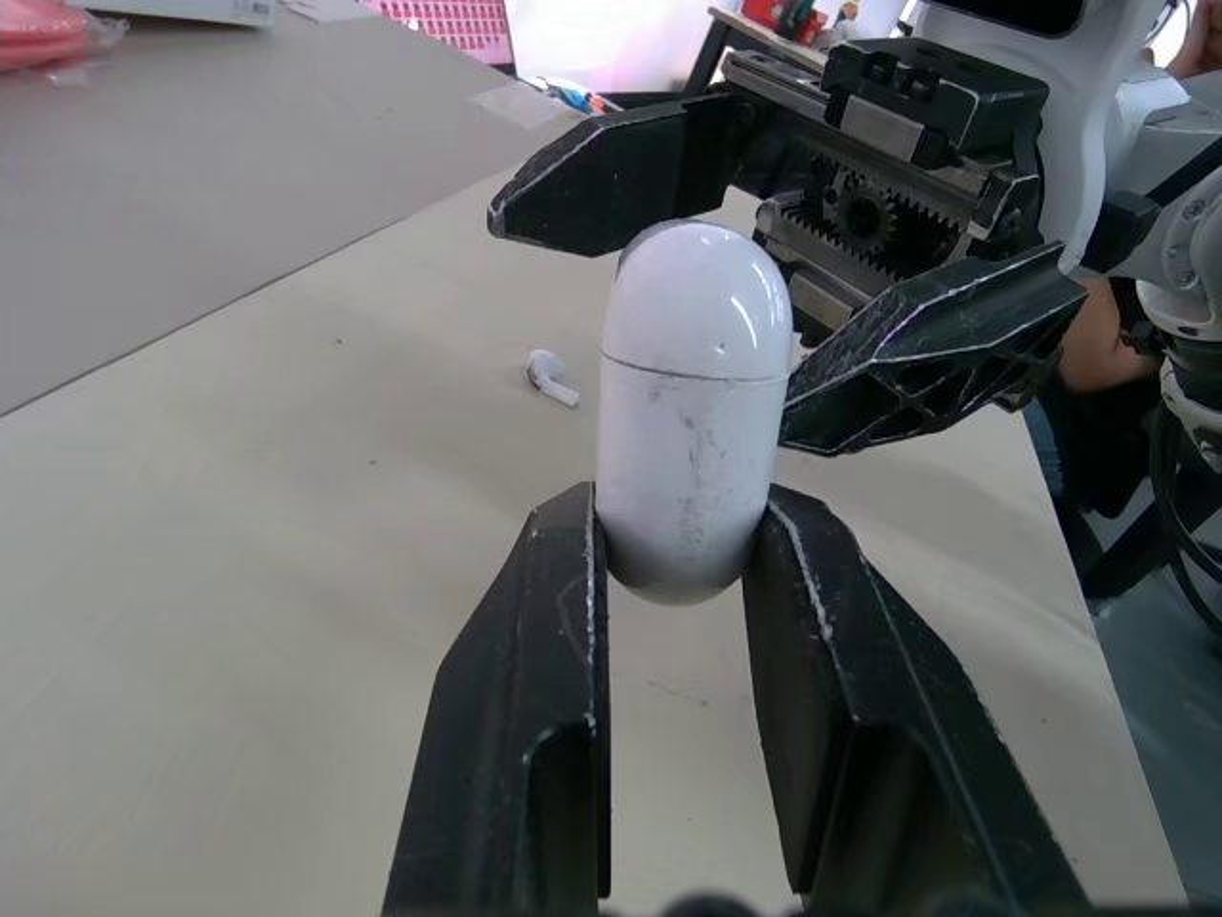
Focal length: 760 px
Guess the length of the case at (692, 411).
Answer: About 0.043 m.
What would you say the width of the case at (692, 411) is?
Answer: About 0.020 m.
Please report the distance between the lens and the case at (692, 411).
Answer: About 0.080 m.
